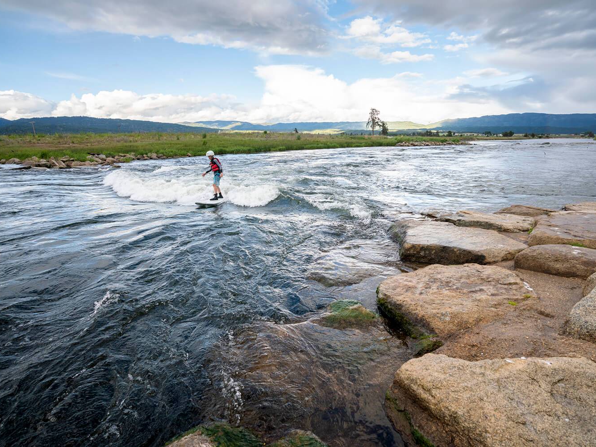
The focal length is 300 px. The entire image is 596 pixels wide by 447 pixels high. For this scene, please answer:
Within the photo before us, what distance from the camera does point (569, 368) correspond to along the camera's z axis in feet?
9.45

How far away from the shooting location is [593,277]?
14.6 ft

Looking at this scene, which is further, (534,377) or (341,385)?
(341,385)

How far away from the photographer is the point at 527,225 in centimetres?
856

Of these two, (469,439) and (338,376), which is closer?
(469,439)

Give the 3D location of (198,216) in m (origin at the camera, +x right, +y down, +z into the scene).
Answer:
(-4.40, -0.30, 13.62)

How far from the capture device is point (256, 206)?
15.7 metres

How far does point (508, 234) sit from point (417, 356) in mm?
5839

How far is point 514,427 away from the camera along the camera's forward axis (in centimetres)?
248

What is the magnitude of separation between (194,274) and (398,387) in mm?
5429

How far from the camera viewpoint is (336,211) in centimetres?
1354

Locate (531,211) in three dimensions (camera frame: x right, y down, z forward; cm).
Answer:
(867, -43, 1101)

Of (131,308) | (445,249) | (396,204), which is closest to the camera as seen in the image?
(131,308)

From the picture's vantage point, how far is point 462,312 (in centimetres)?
450

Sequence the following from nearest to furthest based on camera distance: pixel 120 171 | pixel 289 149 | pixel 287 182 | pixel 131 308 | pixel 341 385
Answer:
pixel 341 385
pixel 131 308
pixel 287 182
pixel 120 171
pixel 289 149

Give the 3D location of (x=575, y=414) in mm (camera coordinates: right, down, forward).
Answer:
(2306, 1584, 2452)

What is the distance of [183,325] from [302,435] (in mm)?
3069

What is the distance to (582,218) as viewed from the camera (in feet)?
26.1

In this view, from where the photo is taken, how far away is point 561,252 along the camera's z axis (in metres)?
5.47

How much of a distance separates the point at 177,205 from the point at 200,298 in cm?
1161

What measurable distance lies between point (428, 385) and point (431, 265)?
3.61 metres

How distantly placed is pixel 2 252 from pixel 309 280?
8.95 meters

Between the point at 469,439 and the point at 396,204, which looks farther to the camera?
the point at 396,204
